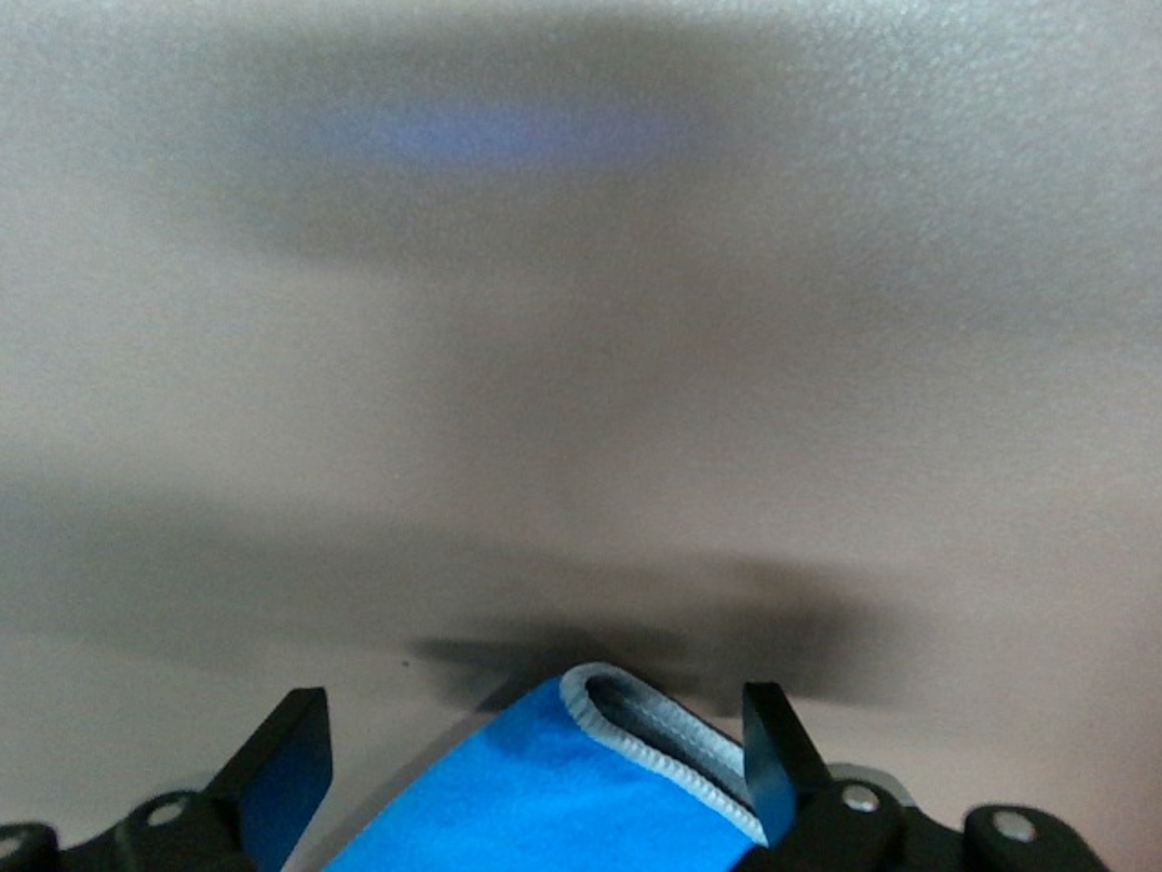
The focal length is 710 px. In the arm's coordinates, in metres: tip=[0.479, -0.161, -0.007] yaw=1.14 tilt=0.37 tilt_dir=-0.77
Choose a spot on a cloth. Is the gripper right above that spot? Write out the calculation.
Cloth: at (545, 802)
Where the gripper would land: (538, 694)
Offset right in the image ~ 0.003 m
Offset up in the image ~ -0.018 m
Image right, in the arm's axes = (cos(yaw), sin(yaw)) = (cos(1.14), sin(1.14)) = (0.418, 0.909)
Image up, in the arm's axes = (-sin(yaw), cos(yaw)) = (-0.909, 0.418)
Move = offset right * image right + offset up * image up = 0.003 * (0.418, 0.909) + (-0.018) * (-0.909, 0.418) = (0.018, -0.005) m
Goal = tip + move = (0.479, -0.161) + (0.018, -0.005) = (0.497, -0.166) m
Distance to move = sqrt(0.018**2 + (-0.005)**2) = 0.019 m
Lined up (within 0.02 m)? 0.019 < 0.02, so yes
